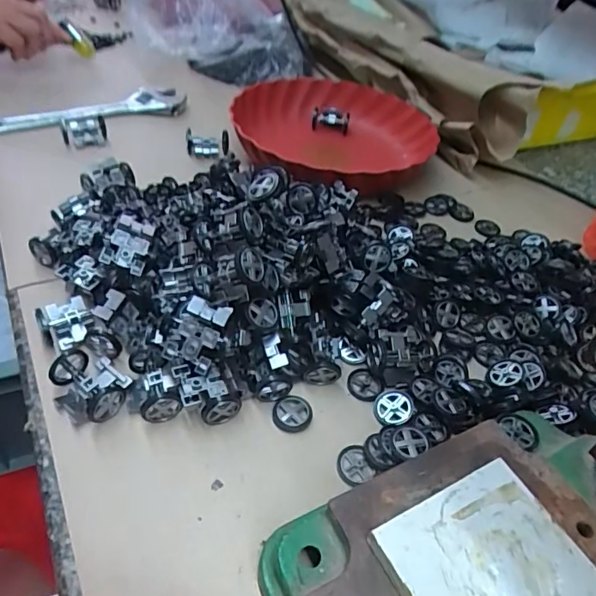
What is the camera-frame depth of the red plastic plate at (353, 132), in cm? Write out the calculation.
Edge pixels: (230, 106), (435, 153)
True size across the line of sight ≈ 26.2 cm
Apparent size = √((435 − 230)² + (153 − 106)²) = 210 px
Focal length ≈ 500 px
Distance = focal length × true size ÷ apparent size = 500 × 26.2 ÷ 210 = 62.4 cm
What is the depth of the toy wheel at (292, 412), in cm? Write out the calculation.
Edge pixels: (271, 414), (312, 414)
True size across the line of sight ≈ 2.9 cm
Apparent size = 312 − 271 = 41 px
Distance = focal length × true size ÷ apparent size = 500 × 2.9 ÷ 41 = 35.4 cm
